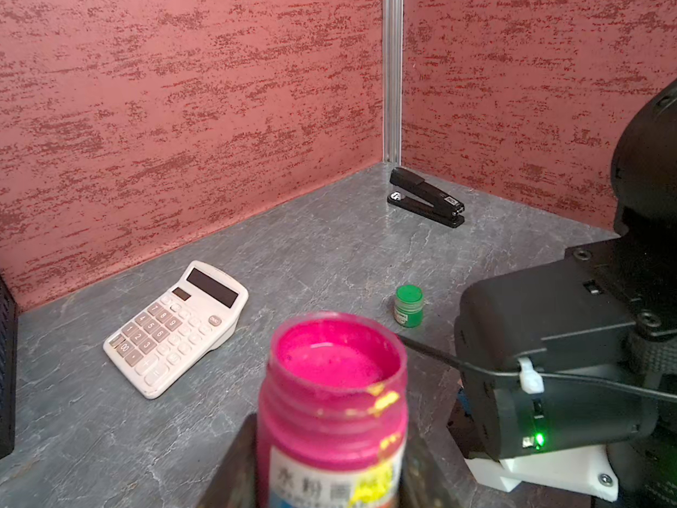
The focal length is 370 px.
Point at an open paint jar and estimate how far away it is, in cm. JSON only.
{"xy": [334, 421], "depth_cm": 6.4}
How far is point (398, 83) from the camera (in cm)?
85.6
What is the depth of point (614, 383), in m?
0.133
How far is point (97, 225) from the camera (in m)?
0.570
